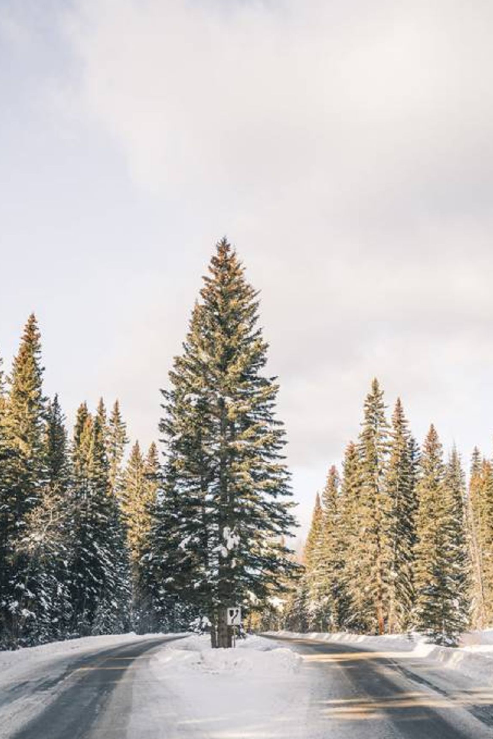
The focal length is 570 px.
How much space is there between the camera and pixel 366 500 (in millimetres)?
39326

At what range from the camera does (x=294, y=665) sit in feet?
43.5

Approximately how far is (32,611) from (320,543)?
35106 mm

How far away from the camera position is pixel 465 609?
54.7 metres

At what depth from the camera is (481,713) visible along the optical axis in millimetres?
8006

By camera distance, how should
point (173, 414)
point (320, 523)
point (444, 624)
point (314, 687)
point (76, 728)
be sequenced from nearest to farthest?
point (76, 728), point (314, 687), point (173, 414), point (444, 624), point (320, 523)

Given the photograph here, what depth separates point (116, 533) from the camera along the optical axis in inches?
1728

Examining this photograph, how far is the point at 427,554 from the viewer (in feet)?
120

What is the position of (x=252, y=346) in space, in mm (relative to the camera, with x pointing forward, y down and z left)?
(22181, -709, -220)

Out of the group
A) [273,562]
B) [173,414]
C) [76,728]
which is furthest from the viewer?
[173,414]

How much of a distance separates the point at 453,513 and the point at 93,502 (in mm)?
31379

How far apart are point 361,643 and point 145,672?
53.7 feet

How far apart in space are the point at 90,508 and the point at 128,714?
1153 inches

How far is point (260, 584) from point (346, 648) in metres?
4.44

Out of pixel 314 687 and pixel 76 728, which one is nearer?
pixel 76 728

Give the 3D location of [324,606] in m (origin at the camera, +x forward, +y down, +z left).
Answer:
(51.79, 22.84, -7.53)

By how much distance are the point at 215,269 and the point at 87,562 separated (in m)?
23.7

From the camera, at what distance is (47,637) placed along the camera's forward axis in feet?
103

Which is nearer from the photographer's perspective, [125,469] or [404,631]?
[404,631]

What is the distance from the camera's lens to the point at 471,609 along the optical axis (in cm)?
6406

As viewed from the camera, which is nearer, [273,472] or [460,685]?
[460,685]

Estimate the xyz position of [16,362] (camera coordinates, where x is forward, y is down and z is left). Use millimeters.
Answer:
(36990, -244, 14936)

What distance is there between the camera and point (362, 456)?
42.0 m
